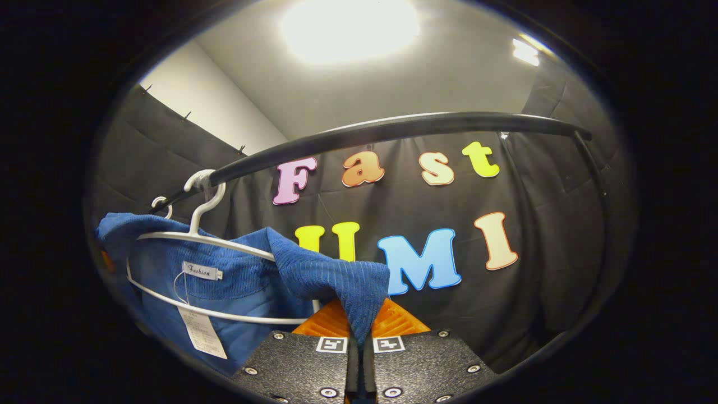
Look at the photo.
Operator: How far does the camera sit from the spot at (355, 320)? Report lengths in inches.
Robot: About 3.3 inches.
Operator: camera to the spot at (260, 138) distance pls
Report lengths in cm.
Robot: About 211.3 centimetres.
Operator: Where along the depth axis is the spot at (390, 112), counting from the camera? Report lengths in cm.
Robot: About 231.6 centimetres.
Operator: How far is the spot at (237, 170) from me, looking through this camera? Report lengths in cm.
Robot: About 13.5 centimetres.
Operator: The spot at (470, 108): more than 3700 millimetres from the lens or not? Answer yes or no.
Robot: No.
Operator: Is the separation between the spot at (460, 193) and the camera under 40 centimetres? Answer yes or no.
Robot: No.
